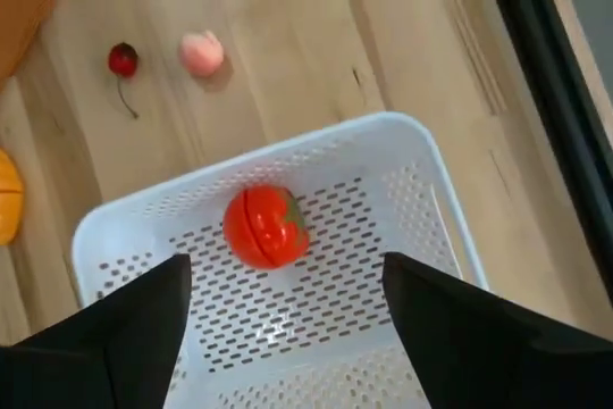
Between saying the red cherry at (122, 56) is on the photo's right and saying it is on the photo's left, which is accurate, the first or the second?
the second
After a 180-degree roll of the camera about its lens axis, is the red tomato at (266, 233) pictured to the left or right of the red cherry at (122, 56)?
left
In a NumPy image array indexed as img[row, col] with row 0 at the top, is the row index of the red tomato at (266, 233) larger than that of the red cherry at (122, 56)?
yes
